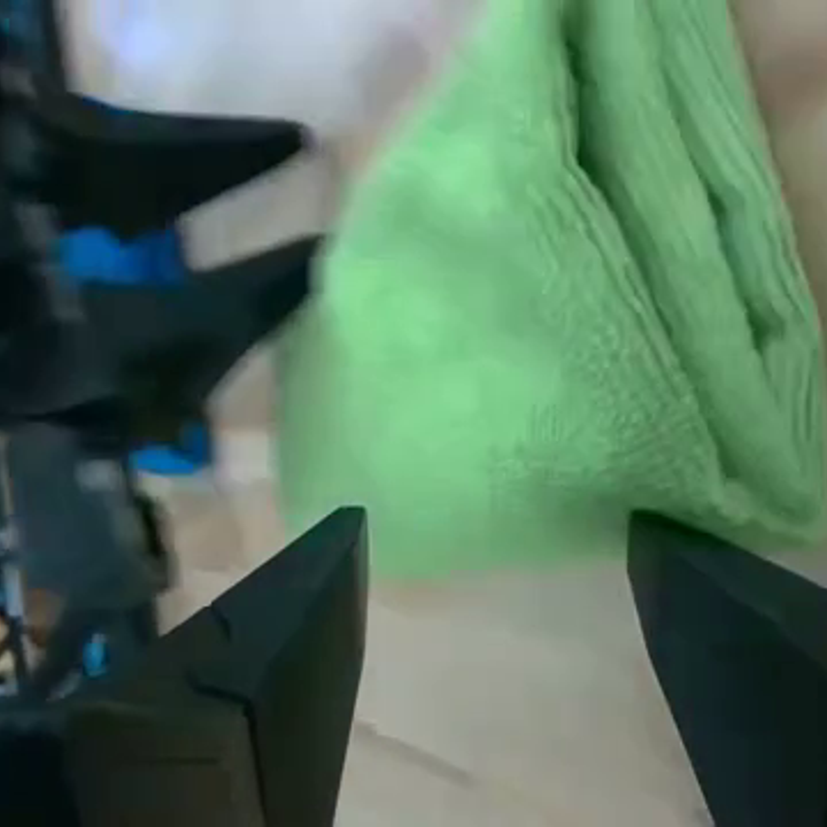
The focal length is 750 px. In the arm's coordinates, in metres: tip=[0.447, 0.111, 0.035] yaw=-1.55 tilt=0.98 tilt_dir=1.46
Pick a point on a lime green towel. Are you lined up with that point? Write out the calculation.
Lime green towel: at (550, 191)
Going straight down, the gripper lands at: (708, 483)
Gap right in the image ≈ -0.016 m
Gap up in the image ≈ 0.050 m
Image right, in the arm's axes = (cos(yaw), sin(yaw)) = (cos(-1.55), sin(-1.55)) = (0.021, -1.000)
Image up, in the arm's axes = (-sin(yaw), cos(yaw)) = (1.000, 0.021)
Move = gap right × image right + gap up × image up = -0.016 × (0.021, -1.000) + 0.050 × (1.000, 0.021) = (0.050, 0.017) m
Target = tip + move = (0.447, 0.111) + (0.050, 0.017) = (0.497, 0.128) m
Distance to move = √(0.050² + 0.017²) = 0.053 m
Lined up (within 0.02 m)? 0.053 ≥ 0.02, so no
